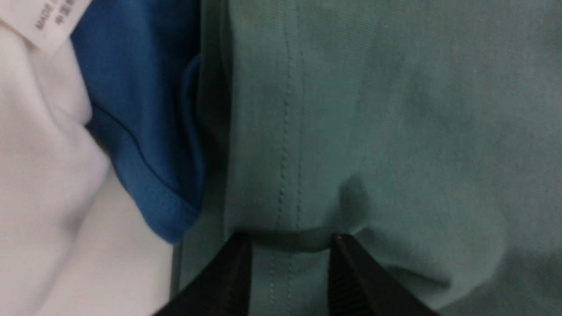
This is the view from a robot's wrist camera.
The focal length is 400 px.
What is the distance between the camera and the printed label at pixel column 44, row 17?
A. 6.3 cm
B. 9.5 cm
B.
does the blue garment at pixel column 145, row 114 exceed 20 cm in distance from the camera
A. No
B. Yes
A.
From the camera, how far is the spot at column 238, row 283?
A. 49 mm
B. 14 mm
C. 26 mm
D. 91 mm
D.
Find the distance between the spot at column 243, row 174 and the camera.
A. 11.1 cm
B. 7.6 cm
A.
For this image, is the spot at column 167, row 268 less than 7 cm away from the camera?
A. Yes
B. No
B.
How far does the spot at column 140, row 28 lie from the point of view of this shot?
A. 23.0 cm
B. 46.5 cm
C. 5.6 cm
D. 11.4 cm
D.
